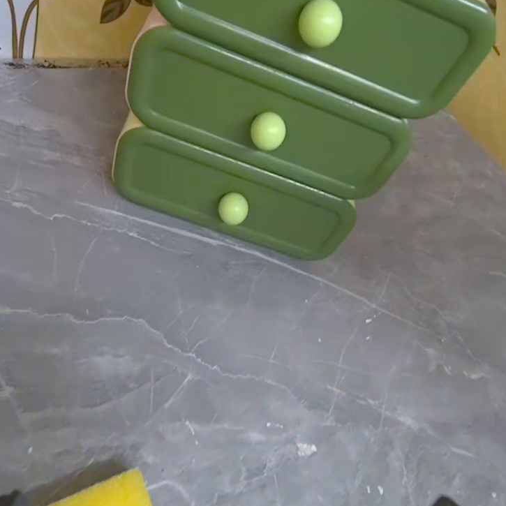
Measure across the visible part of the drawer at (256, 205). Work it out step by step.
True size ≈ 19.5 cm
Opposite edges: (116, 156), (345, 236)
Size in the image = √((345 − 116)² + (236 − 156)²) = 243 px
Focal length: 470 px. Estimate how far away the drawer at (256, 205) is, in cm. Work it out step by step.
Depth = focal length × true size ÷ size in the image = 470 × 19.5 ÷ 243 = 37.7 cm
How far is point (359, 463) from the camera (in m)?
0.329
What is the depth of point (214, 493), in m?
0.288
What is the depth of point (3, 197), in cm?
36.4
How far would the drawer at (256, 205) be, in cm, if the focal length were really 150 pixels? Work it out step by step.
Depth = focal length × true size ÷ size in the image = 150 × 19.5 ÷ 243 = 12.0 cm
